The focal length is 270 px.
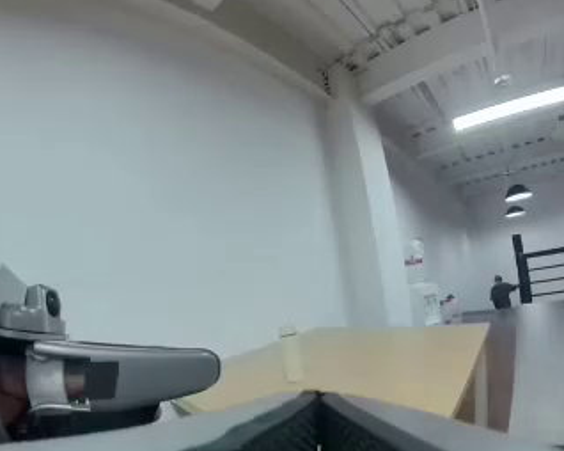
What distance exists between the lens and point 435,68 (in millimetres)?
1810

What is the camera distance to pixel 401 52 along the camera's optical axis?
195.9 centimetres

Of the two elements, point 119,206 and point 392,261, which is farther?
point 392,261

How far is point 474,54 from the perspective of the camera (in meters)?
1.590

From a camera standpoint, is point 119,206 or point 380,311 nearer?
point 119,206

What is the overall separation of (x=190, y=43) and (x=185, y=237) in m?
1.142

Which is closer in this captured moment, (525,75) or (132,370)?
(132,370)

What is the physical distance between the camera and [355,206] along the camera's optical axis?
6.502ft

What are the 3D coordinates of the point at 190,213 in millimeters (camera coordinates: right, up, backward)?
(-414, 57, -1203)

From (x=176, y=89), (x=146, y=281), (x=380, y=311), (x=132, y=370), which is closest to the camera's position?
(x=132, y=370)

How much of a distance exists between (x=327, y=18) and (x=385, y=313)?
2.238 m

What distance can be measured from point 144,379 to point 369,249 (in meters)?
1.884

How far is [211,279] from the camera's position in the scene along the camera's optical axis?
119.0 centimetres

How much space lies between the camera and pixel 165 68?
1.273m

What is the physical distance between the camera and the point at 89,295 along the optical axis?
838mm

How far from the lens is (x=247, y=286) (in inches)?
51.59

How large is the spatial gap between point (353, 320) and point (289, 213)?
940 millimetres

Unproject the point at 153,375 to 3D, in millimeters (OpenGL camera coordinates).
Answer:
(-75, -82, -131)

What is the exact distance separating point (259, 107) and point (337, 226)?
0.996m

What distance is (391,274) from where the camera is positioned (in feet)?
6.244

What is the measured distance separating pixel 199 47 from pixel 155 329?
1532 millimetres

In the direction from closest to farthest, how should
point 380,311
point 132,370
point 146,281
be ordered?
point 132,370 < point 146,281 < point 380,311

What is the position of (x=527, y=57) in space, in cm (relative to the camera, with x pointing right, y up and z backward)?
(235.7, 180.0, -183.1)
